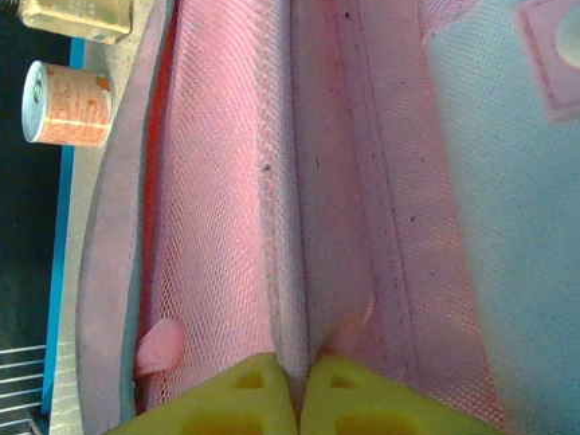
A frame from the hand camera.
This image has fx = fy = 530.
- Compare the depth of the point at (236, 372) and the point at (69, 249). Which is farther?
= point at (69, 249)
- What distance separates the point at (40, 228) from the camera in cm?
= 63.2
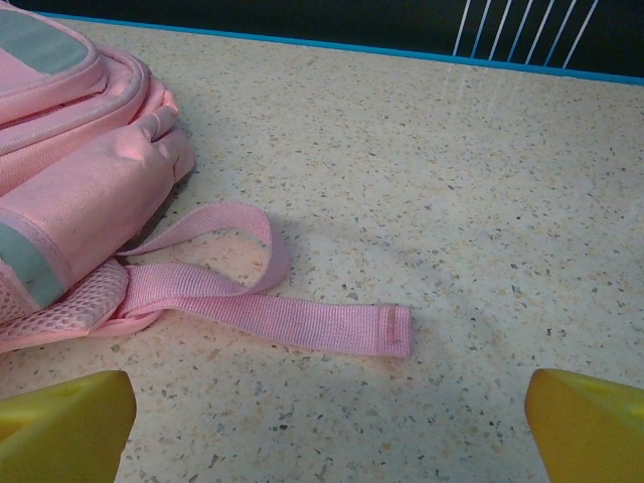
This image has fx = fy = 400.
- Compare the depth of the point at (417, 58) and the point at (504, 231). Which is farther?
= point at (417, 58)
- What distance separates the point at (343, 159) from the camera in cm?
= 26.7
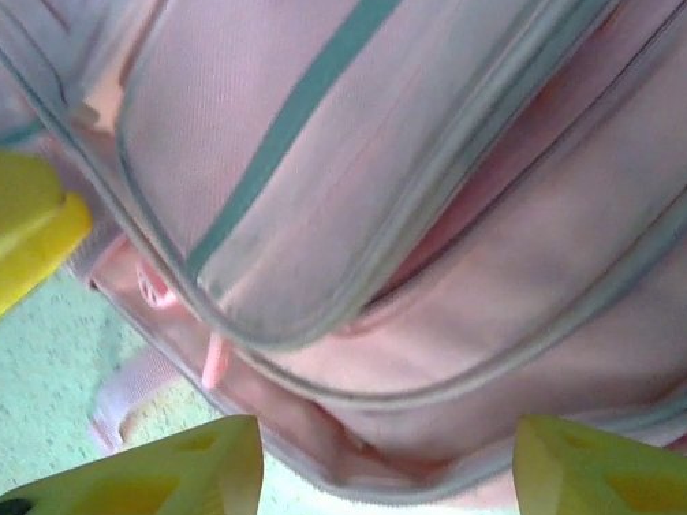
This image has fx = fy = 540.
- What distance separates the point at (462, 314) from the camera in cm?
= 15.7
